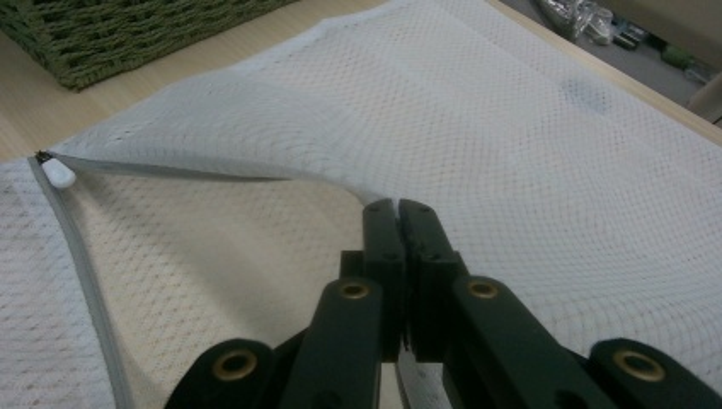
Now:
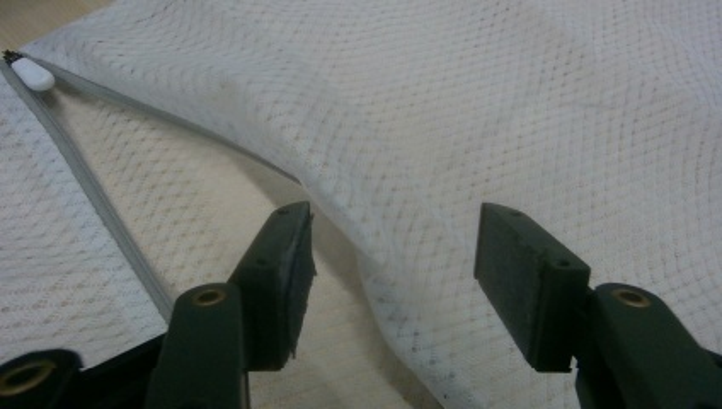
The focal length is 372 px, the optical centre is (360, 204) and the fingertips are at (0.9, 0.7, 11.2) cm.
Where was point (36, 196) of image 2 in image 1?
[39, 288]
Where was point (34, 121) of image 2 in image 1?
[52, 217]
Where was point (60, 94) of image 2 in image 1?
[81, 198]
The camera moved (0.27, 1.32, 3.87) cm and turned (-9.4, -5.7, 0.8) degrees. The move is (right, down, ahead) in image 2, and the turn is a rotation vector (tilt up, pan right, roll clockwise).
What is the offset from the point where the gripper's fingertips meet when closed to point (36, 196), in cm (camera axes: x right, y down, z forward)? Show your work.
In image 1: (39, 288)
Lens distortion: small
Corrected for the turn = (39, 288) rotated by (9.4, 5.7, -0.8) degrees = (105, 226)
Parallax in x = 105 - 36 = 69 px
Pixels from centre = 105 - 360 = -255 px
Depth = (focal length * move right - pixels from centre * move ahead) / parallax = (372 * 0.27 - (-255) * 3.87) / 69 = (100.44 - (-986.85)) / 69 = 1087.29 / 69 = 15.8 cm
Right of the camera = (x - centre x) * depth / focal length = (36 - 360) * 15.8 / 372 = -13.8 cm
Down from the camera = (y - centre y) * depth / focal length = (196 - 204) * 15.8 / 372 = -0.3 cm
From the fingertips = (right, down, depth) - fingertips = (-13.8, -0.3, 15.8) - (0.9, 0.7, 11.2) = (-14.7, -1.0, 4.6) cm
Between the fingers? no
